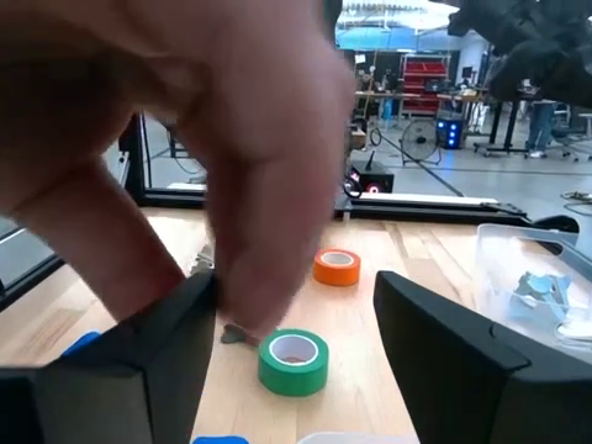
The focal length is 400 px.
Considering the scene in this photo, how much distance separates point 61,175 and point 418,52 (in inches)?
190.91

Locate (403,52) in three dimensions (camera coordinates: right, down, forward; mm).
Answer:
(1139, -1806, 4351)

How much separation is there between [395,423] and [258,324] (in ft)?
0.871

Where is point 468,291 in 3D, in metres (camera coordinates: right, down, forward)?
(0.214, 0.087, 0.519)

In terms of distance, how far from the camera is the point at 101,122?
0.096 metres

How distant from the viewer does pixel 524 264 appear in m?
0.536

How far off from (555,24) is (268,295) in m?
0.497

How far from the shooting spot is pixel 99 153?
3.99 inches

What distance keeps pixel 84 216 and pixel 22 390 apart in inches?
2.89

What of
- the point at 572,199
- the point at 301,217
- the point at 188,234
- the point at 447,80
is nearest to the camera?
the point at 301,217

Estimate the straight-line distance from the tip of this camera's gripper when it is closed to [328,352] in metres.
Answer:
0.298

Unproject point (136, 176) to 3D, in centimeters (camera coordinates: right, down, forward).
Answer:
(-31.2, -8.8, 75.8)

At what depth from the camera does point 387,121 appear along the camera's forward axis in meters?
4.475

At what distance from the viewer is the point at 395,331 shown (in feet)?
0.309

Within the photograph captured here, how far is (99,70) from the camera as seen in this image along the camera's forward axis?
91mm

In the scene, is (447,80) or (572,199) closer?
(572,199)

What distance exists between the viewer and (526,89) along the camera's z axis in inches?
16.86

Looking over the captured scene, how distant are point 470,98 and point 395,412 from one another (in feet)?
15.878

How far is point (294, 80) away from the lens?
7.2 cm

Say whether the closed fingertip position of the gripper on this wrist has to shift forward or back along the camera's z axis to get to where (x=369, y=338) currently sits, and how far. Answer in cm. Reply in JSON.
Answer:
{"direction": "forward", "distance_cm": 30.2}

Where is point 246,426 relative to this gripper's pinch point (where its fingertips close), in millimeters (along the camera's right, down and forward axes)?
(-39, 134, 186)

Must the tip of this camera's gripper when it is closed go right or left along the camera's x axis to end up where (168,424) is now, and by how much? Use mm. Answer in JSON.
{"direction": "left", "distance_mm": 25}

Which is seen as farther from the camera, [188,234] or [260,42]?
[188,234]

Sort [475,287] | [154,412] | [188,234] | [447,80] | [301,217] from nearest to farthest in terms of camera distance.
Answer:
[154,412], [301,217], [475,287], [188,234], [447,80]

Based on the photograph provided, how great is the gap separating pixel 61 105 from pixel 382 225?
67.8 cm

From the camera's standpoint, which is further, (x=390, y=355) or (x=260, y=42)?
(x=390, y=355)

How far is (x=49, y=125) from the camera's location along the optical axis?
0.293 feet
